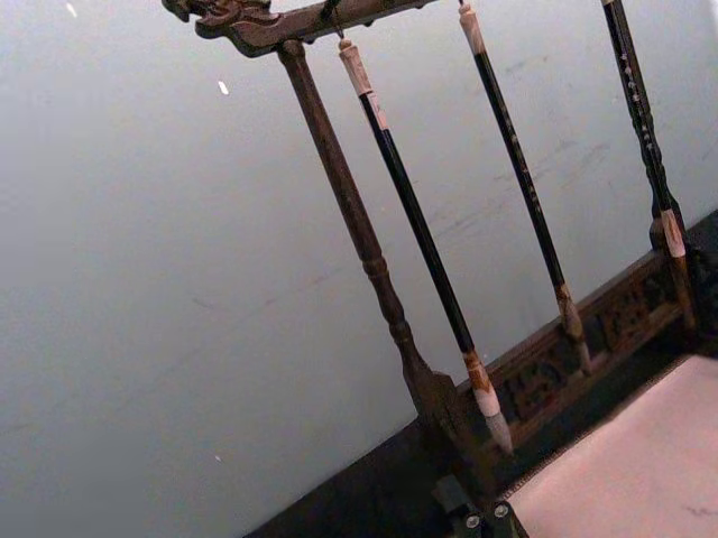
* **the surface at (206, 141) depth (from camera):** 34.8 cm
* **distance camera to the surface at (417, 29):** 39.4 cm
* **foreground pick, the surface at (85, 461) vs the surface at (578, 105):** the surface at (85, 461)
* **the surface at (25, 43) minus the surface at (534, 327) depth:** -18.3 cm
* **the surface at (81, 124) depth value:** 32.1 cm
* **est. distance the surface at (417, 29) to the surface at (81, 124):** 28.7 cm
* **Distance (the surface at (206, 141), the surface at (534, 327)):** 38.1 cm
